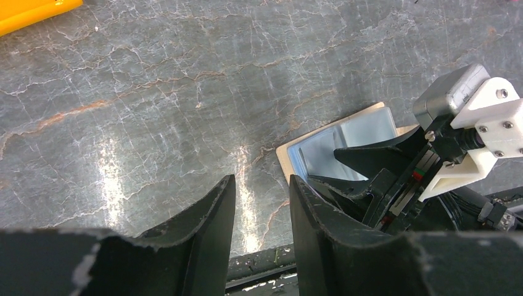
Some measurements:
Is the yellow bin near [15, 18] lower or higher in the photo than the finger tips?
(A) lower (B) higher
B
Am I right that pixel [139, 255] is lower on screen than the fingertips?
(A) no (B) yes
B
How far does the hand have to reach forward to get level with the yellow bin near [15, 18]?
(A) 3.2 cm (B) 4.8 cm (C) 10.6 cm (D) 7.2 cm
C
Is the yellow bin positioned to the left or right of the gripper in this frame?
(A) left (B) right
A
